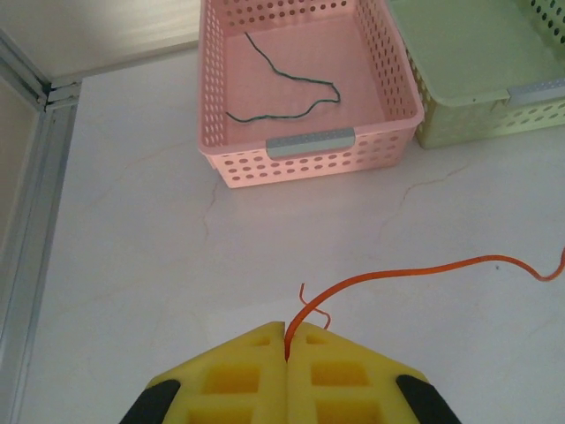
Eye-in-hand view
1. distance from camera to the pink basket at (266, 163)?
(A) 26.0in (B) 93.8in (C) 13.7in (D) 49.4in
C
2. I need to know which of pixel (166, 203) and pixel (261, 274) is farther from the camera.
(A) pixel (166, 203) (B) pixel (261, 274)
A
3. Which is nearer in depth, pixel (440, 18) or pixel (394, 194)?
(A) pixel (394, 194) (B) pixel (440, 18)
A
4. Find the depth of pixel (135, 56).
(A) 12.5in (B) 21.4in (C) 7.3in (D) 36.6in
B
